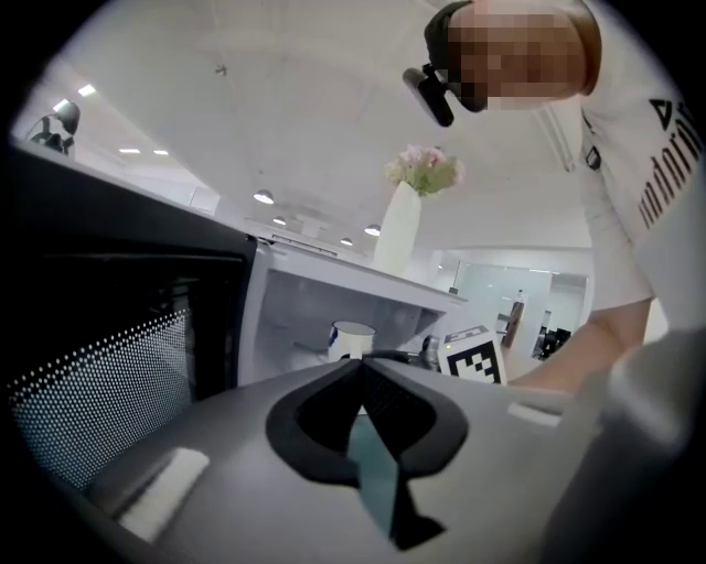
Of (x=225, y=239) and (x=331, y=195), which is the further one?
(x=331, y=195)

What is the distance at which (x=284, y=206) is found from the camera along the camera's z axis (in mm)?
6033

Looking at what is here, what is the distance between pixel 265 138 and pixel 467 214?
4.777 meters

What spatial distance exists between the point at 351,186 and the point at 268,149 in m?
2.320

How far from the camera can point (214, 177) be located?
3.166 metres

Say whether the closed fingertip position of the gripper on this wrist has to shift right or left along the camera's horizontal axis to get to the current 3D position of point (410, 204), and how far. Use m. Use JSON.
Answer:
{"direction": "right", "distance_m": 0.101}

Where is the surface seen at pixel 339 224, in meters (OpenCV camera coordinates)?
(-0.678, -2.342, 6.754)

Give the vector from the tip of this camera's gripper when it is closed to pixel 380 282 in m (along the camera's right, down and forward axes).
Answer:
(0.024, -0.050, 0.103)

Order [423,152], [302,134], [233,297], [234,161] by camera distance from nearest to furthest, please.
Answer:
[233,297] < [423,152] < [302,134] < [234,161]

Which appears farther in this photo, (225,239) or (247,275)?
(247,275)

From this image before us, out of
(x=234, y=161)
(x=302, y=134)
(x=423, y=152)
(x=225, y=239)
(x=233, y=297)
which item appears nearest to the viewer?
(x=225, y=239)

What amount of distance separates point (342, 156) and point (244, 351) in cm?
413.0

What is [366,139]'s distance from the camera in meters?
2.609

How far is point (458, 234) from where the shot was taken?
3.335 metres

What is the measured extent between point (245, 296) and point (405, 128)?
3401 mm

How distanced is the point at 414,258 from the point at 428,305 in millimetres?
5109

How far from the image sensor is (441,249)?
3787mm

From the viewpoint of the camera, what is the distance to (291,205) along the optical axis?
19.185 ft

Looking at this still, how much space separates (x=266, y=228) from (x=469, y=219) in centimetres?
769.4

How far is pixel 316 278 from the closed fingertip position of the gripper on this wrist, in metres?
0.111

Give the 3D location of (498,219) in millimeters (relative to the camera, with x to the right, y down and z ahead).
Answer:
(2699, -1139, 2474)

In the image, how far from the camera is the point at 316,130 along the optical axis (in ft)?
8.356

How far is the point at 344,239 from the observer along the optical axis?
7430mm

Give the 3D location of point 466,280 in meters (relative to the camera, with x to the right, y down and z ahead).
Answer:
(3.447, 0.021, 4.623)

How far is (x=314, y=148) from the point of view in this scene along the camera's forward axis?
302.2 centimetres

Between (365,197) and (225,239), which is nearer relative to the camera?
(225,239)
